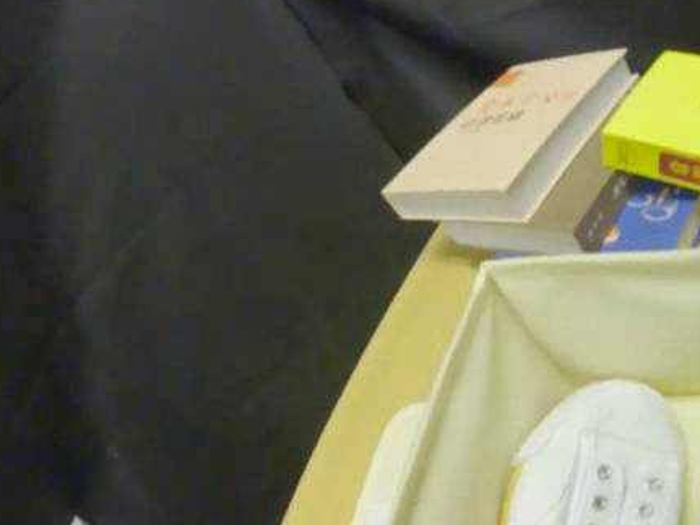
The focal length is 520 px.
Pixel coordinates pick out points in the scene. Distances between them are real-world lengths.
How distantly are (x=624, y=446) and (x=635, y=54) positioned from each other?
591 millimetres

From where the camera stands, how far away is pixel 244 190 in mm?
823

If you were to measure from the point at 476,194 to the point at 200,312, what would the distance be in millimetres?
542

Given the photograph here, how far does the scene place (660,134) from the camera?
1.160ft

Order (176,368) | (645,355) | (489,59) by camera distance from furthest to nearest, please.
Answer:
(176,368), (489,59), (645,355)

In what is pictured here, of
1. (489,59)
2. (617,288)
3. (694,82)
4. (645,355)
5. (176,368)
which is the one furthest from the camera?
(176,368)

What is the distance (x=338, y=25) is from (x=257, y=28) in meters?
0.14

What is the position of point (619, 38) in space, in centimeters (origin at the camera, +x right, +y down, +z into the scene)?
(30.7, -34.9, 56.3)

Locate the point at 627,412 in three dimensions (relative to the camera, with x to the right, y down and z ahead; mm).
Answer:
(139, 90, 232)

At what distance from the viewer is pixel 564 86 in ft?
1.58

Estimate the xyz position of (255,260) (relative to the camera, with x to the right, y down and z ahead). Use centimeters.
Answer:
(-15.7, -0.6, 84.0)

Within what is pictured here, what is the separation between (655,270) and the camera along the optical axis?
195 mm

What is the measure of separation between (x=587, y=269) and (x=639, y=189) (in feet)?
0.86

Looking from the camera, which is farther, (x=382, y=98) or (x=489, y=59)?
(x=382, y=98)

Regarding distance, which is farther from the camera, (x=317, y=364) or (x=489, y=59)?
(x=317, y=364)

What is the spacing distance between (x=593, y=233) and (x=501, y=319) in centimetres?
20.6

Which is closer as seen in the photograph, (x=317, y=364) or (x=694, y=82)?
(x=694, y=82)

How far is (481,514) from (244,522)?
775 millimetres

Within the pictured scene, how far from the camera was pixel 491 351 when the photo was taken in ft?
0.80

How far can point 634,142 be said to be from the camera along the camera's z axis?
1.196 feet

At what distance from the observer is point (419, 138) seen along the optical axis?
882mm

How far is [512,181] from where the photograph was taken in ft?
1.31

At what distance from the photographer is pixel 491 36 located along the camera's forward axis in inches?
26.81
